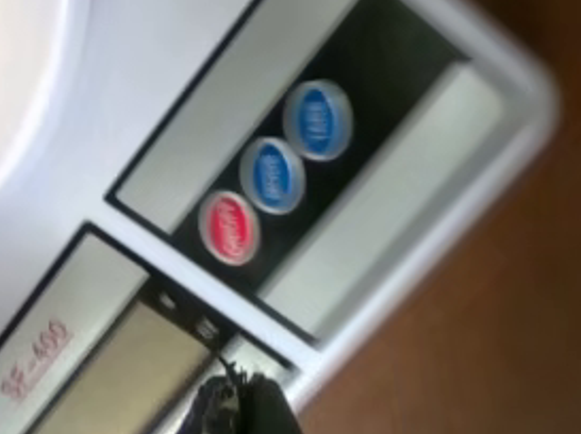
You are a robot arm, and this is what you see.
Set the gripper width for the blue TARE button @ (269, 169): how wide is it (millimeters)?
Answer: 12 millimeters
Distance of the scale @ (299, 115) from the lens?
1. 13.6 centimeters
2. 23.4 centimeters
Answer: 1.
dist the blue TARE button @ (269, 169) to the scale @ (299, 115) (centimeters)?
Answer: 1.2 centimeters
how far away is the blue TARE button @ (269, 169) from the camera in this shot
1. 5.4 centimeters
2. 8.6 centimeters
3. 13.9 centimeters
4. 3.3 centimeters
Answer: 3.
